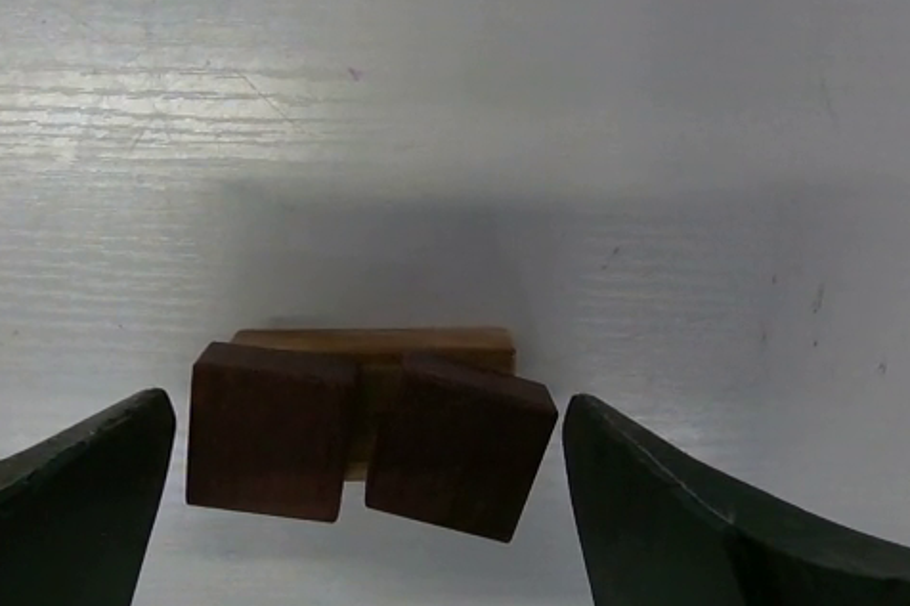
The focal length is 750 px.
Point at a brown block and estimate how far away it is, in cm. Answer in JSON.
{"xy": [463, 436], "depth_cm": 14.0}
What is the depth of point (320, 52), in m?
0.148
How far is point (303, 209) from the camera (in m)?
0.157
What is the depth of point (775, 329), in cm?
16.3
